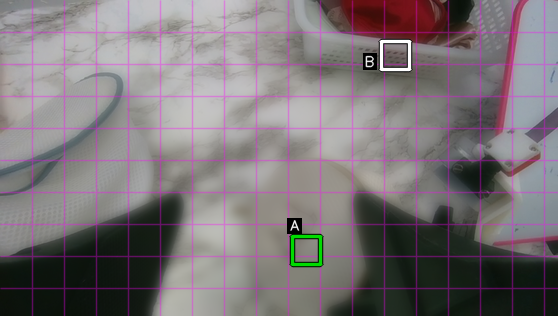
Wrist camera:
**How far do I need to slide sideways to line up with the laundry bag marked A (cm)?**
right by 3.2 cm

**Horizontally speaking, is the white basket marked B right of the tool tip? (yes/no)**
yes

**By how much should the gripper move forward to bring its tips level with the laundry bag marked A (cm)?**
3.0 cm

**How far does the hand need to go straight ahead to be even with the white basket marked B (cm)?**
29.0 cm

